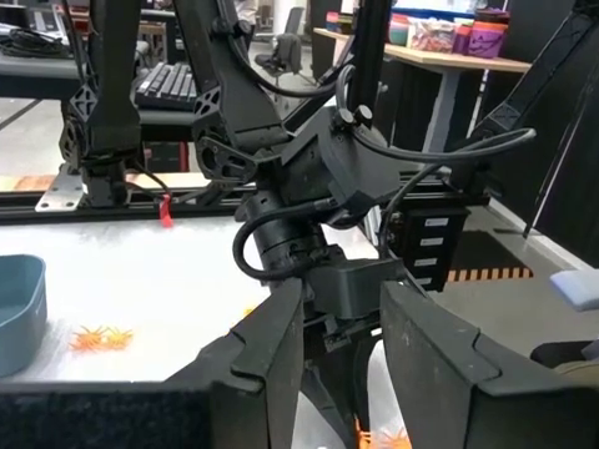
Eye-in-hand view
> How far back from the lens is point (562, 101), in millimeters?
2158 mm
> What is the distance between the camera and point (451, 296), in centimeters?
183.8 cm
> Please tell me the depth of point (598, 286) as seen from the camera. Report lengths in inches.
21.6 in
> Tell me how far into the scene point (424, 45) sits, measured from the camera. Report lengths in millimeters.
2098 mm
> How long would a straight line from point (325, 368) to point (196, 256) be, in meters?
0.268 m
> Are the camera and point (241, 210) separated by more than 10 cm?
yes
